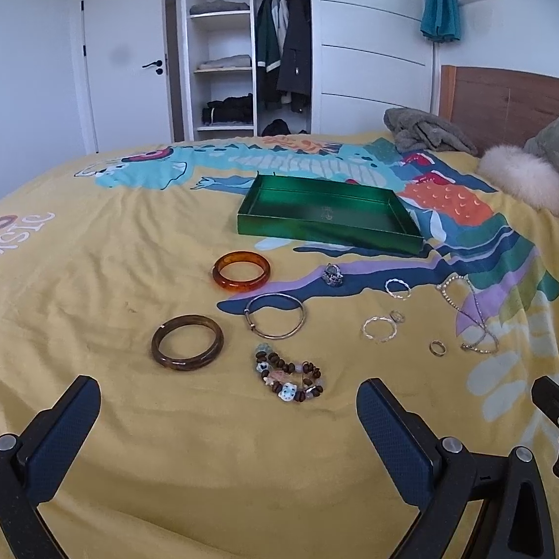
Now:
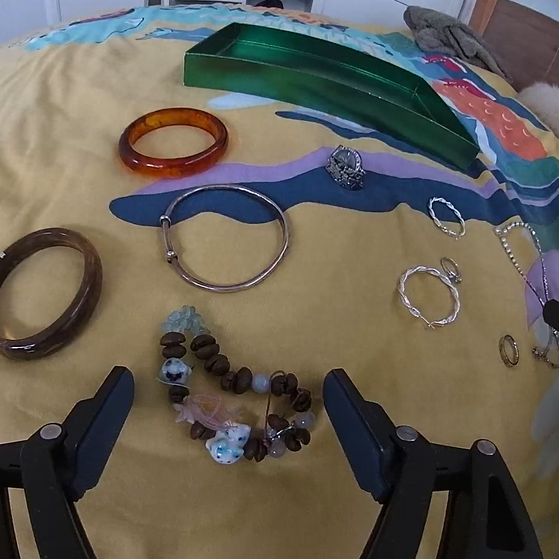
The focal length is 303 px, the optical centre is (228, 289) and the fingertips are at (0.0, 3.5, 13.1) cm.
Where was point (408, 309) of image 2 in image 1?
[367, 337]
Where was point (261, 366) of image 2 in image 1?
[298, 362]
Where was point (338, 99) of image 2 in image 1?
[329, 230]
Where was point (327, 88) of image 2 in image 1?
[322, 225]
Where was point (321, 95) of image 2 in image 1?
[319, 230]
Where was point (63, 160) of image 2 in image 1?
[180, 280]
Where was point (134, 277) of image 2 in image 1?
[237, 334]
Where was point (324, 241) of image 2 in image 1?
[322, 313]
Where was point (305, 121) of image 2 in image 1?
[310, 252]
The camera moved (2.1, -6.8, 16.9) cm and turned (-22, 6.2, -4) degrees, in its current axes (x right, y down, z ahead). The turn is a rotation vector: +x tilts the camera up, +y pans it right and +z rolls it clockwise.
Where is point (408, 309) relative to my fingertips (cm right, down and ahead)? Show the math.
Match in image 1: (367, 337)
Lens distortion: too large to triangulate
Depth ≈ 13.8 cm
Right of the camera ≈ 9.4 cm
Down from the camera ≈ 1.1 cm
Offset = (right, down, depth) - fingertips = (9.4, 1.1, 13.8) - (0.0, 3.5, 13.1) = (9.4, -2.4, 0.7) cm
Between the fingers? no
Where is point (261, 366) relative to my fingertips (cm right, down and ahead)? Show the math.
Match in image 1: (298, 362)
Lens distortion: small
With the camera's turn undone = (298, 362) rotated by (22, -6.2, 4) degrees = (262, 247)
Shift in y = 247 - 366 = -119 px
Pixels from centre = 247 - 289 = -42 px
Depth = (focal length × move down - pixels from centre × move ahead) / shift = (303 × (-6.8) - (-42) × 16.9) / (-119) = (-2060.4 - (-709.8)) / (-119) = -1350.6 / (-119) = 11.3 cm
Right of the camera = (x - centre x) × depth / focal length = (261 - 228) × 11.3 / 303 = 1.2 cm
Down from the camera = (y - centre y) × depth / focal length = (366 - 289) × 11.3 / 303 = 2.9 cm
Offset = (right, down, depth) - fingertips = (1.2, 2.9, 11.3) - (0.0, 3.5, 13.1) = (1.2, -0.6, -1.8) cm
Between the fingers? yes
